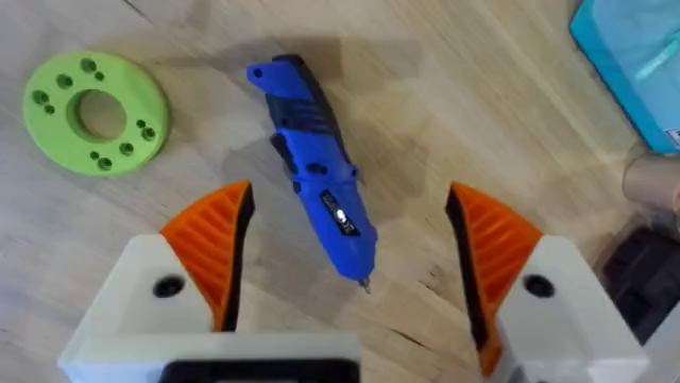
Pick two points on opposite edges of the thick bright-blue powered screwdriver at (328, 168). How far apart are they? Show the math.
True span ~ 4.5 cm
Endpoints: (293, 184), (349, 160)
Span in pixels = sqrt((349 - 293)**2 + (184 - 160)**2) = 61 px
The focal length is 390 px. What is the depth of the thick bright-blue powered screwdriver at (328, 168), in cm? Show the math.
Distance from the camera = focal length * true span / span in pixels = 390 * 4.5 / 61 = 28.8 cm
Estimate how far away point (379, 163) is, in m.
0.350
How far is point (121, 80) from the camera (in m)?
0.257
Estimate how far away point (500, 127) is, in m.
0.372
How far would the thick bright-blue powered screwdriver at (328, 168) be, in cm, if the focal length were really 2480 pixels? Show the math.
Distance from the camera = focal length * true span / span in pixels = 2480 * 4.5 / 61 = 183.0 cm
